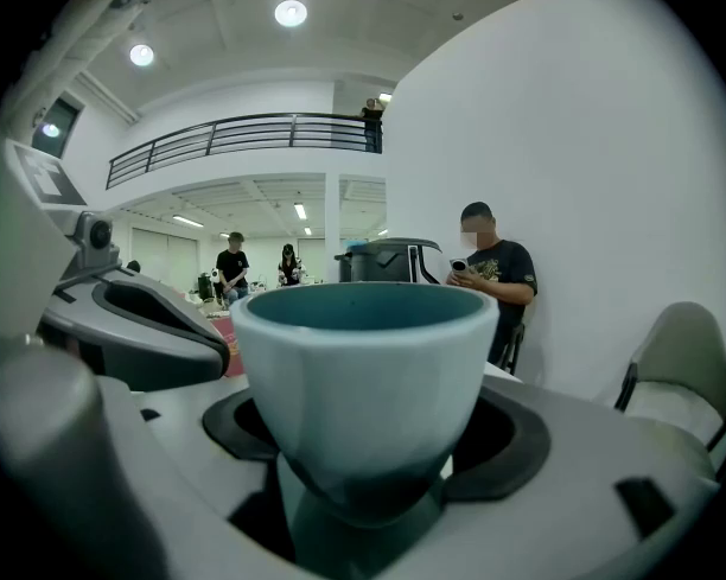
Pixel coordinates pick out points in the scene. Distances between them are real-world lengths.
How far do you reckon point (458, 150) is from point (387, 186)? Tell me briefly.
About 1.65 meters.

Could you tell me how far apart point (351, 231) and point (224, 254) really are? Tell me briefly.
3.12 meters

the depth at point (354, 155)? Tell me briefly.
Roughly 2.52 meters from the viewpoint.

Report the point-to-point distance between point (476, 182) and point (354, 155). Tell me briefly.
2.32 meters

Next: point (387, 186) or point (476, 182), which is closer to the camera? Tell me briefly.
Going with point (476, 182).

Can you tell if point (472, 279) is more than 0.5 meters away from the camera? Yes or no?
Yes

